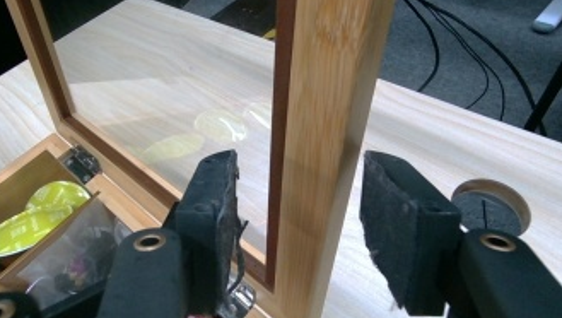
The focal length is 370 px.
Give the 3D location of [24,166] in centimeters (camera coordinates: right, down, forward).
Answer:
(-17.7, 0.5, 24.9)

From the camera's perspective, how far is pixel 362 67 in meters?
0.07

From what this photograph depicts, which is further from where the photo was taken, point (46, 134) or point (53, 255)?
point (46, 134)

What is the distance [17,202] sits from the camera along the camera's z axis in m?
0.25

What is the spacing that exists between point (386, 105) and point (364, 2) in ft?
0.96

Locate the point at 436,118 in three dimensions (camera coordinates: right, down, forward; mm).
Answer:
(135, -35, 327)

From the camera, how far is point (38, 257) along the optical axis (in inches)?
7.70

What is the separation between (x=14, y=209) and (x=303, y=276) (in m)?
0.23

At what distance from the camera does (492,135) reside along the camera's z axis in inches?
12.13

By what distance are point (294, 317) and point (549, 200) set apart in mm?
218

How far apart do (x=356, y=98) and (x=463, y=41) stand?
1518 mm

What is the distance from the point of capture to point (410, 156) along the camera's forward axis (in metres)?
0.30

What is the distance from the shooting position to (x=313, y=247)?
0.339 feet

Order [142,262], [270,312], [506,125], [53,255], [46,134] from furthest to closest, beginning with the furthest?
[46,134], [506,125], [53,255], [270,312], [142,262]

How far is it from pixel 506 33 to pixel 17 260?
5.293ft

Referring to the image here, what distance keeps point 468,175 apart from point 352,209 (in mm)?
93

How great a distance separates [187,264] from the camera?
6.7 centimetres

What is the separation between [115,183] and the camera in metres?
0.23

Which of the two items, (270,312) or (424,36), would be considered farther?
(424,36)

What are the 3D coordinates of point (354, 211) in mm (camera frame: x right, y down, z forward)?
(55, 39, 281)

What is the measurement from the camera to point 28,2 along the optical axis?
7.92 inches

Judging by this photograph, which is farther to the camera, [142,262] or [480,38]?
[480,38]

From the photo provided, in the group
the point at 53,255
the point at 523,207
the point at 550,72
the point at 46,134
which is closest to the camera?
the point at 53,255
